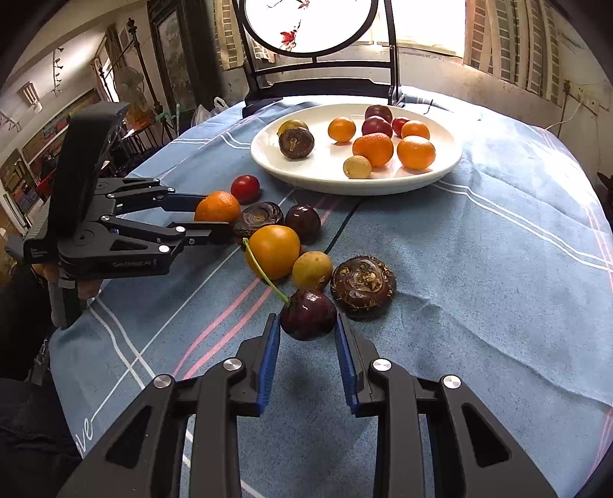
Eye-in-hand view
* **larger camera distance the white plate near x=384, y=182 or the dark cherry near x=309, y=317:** the white plate
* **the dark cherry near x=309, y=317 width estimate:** 0.03 meters
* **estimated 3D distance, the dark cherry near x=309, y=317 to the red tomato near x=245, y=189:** 0.17 meters
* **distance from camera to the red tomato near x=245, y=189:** 0.23 meters
